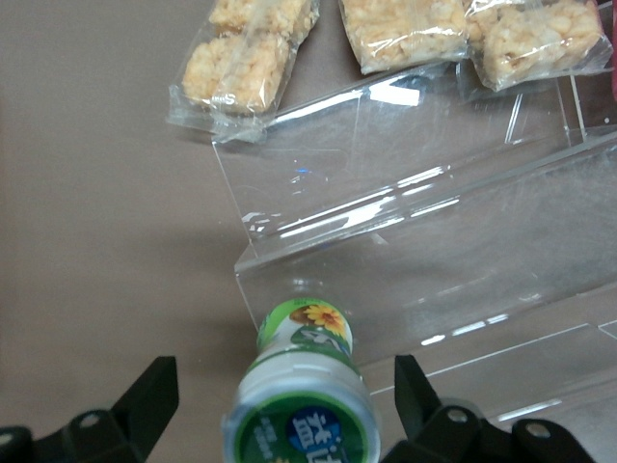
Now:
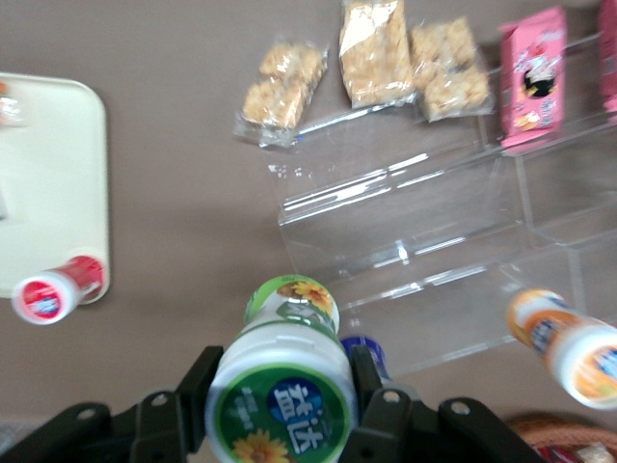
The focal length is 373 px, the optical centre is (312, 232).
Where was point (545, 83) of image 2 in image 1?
out of view
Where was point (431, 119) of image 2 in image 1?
[498, 86]
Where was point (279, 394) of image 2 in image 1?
moved
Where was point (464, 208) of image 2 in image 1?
[544, 238]
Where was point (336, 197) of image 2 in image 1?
[337, 224]
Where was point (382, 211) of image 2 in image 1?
[413, 245]
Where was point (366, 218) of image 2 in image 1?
[388, 256]
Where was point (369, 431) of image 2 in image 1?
on the gripper
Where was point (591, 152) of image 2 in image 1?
out of view
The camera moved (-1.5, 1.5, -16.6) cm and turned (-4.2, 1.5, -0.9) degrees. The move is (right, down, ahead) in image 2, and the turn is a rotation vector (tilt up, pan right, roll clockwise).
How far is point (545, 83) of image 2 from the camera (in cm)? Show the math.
In image 1: out of view, so can't triangulate
Estimated depth: about 35.9 cm
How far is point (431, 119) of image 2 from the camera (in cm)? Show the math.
In image 1: (498, 86)
Lens distortion: small
Corrected for the turn = (498, 86) rotated by (4.2, -1.5, 0.9) degrees = (494, 59)
Parallax in x = 494 - 431 = 63 px
Pixels from centre = 494 - 312 = 182 px
Depth = (focal length * move right - pixels from centre * move ahead) / parallax = (373 * (-1.5) - 182 * (-16.6)) / 63 = (-559.5 - (-3021.2)) / 63 = 2461.7 / 63 = 39.1 cm
